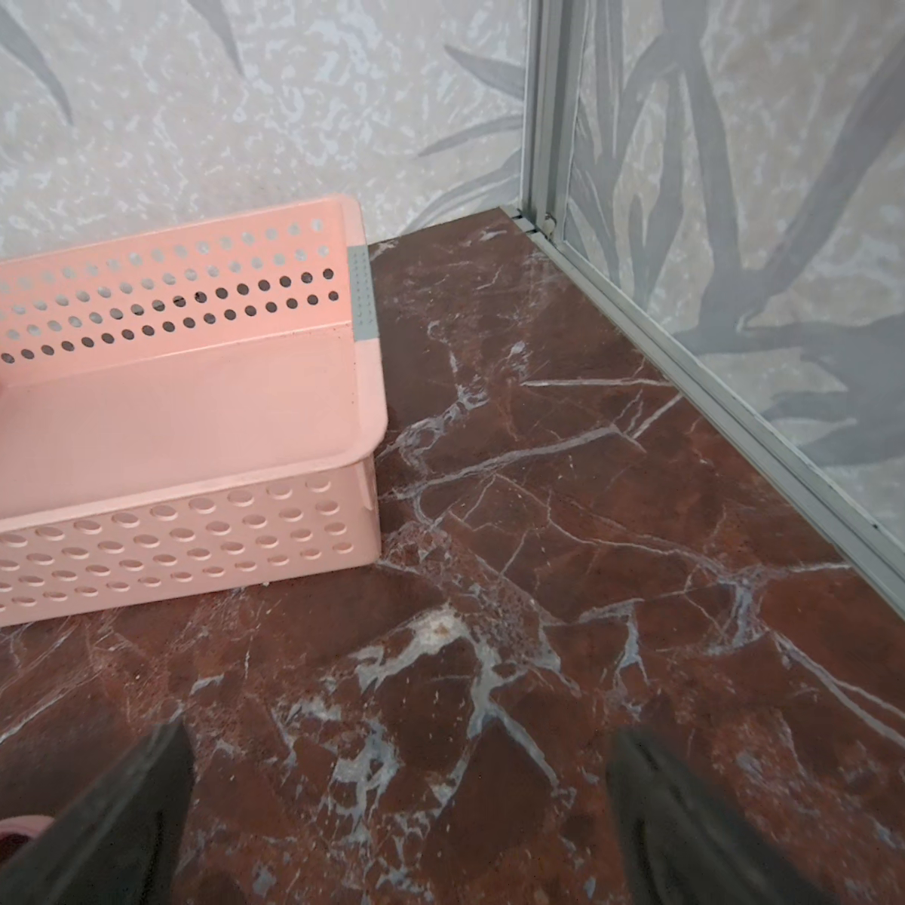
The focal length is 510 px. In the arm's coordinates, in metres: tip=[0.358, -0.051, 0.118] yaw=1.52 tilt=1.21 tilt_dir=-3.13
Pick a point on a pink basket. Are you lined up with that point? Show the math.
Pink basket: pixel (157, 423)
Going straight down, the gripper lands at: (446, 843)
Offset right in the picture ~ -0.172 m
Offset up in the picture ~ 0.206 m
Picture right, in the arm's axes = (cos(yaw), sin(yaw)) = (cos(1.52), sin(1.52)) = (0.051, 0.999)
Picture up, in the arm's axes = (-sin(yaw), cos(yaw)) = (-0.999, 0.051)
Move = offset right * picture right + offset up * picture up = -0.172 * (0.051, 0.999) + 0.206 * (-0.999, 0.051) = (-0.215, -0.161) m
Goal = tip + move = (0.358, -0.051) + (-0.215, -0.161) = (0.143, -0.212) m
Length of the move = sqrt((-0.215)**2 + (-0.161)**2) = 0.269 m
Lined up (within 0.02 m)? 0.269 >= 0.02, so no
